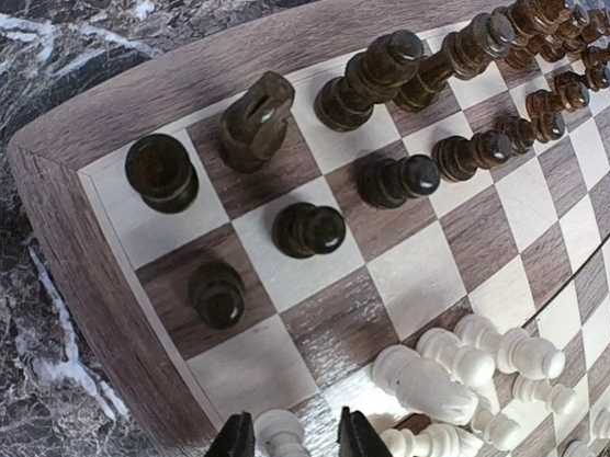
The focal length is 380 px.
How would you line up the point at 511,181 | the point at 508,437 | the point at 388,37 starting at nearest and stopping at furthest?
the point at 388,37, the point at 508,437, the point at 511,181

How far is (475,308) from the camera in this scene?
12.6 cm

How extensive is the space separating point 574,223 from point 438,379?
0.369 feet

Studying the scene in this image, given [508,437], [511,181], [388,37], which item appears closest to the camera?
[388,37]

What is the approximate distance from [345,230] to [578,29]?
118 millimetres

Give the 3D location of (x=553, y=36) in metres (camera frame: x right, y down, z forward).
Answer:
(0.095, -0.072, 0.109)

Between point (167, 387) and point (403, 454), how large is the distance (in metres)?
0.078

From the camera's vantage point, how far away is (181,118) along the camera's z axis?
0.101 m

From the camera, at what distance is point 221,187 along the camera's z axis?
0.340 ft

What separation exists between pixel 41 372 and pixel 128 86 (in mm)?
107

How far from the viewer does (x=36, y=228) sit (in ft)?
0.294

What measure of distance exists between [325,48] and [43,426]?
0.571 ft

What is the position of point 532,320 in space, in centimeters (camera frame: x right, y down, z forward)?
(9.5, 3.8, 13.5)

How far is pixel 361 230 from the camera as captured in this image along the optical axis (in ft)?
0.375

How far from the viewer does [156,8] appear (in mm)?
121

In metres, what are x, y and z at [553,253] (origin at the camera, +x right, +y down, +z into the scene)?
(0.107, 0.011, 0.138)

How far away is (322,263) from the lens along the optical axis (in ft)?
0.364

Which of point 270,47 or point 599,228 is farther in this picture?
point 599,228

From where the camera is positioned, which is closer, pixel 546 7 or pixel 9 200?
pixel 546 7

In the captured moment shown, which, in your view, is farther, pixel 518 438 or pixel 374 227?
pixel 518 438

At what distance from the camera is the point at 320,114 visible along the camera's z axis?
0.108 meters

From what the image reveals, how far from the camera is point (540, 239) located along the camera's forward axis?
0.136 metres

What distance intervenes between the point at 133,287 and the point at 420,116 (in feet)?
0.348
